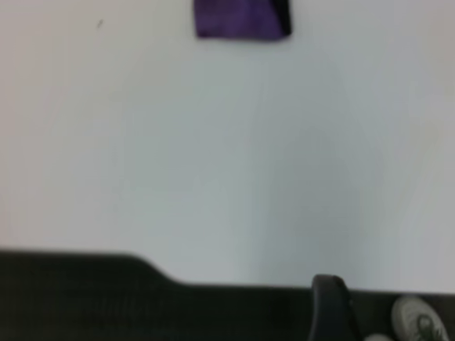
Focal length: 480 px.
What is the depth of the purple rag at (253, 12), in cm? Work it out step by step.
Physical size ≈ 10.4 cm
Edge pixels: (194, 12), (289, 12)
Size in the image = 289 - 194 = 95 px
Depth = focal length · physical size / size in the image = 480 · 10.4 / 95 = 52.5 cm
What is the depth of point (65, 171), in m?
0.48
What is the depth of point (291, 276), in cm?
44.8
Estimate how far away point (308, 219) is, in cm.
46.5
